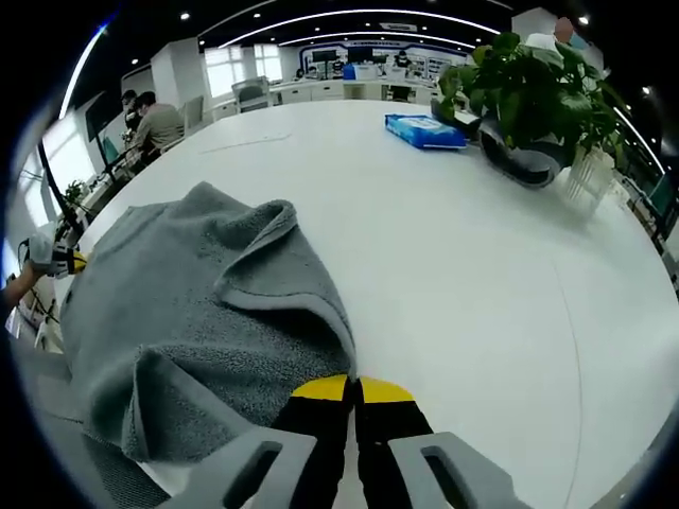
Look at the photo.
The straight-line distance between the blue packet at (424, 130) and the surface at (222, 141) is 55.7 cm.
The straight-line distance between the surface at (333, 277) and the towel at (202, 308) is 10.6 cm.
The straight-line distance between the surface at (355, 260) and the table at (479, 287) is 10.5 cm.
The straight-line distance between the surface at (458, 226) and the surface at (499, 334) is 11.9 cm.
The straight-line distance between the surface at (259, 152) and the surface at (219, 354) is 40.7 cm.
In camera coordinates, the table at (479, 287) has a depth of 16.0 cm.
